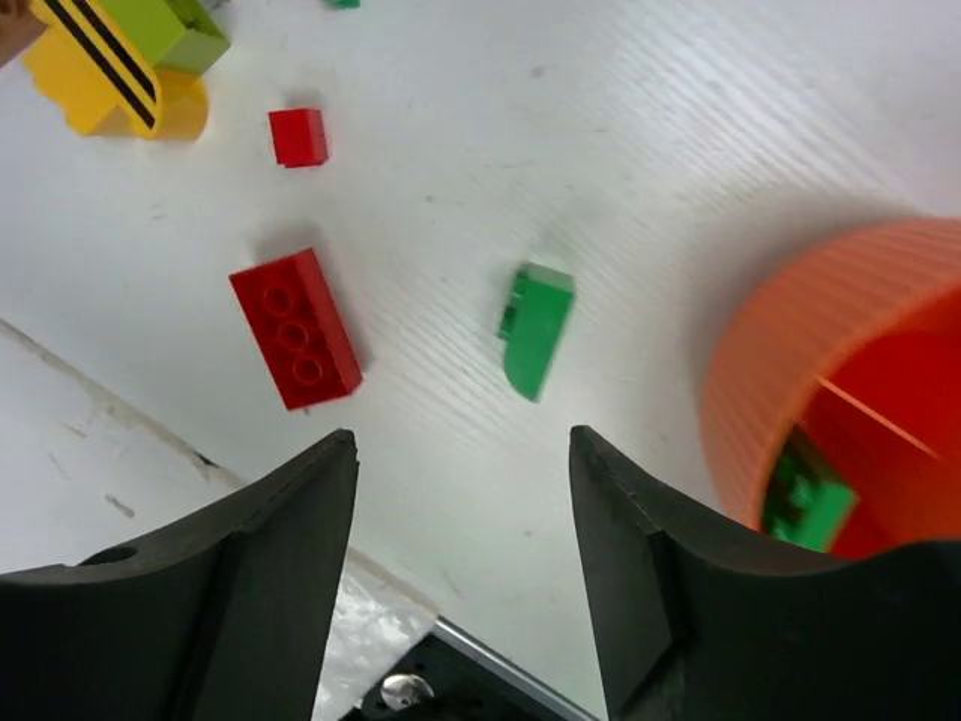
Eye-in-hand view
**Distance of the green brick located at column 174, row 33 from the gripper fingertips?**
17.6cm

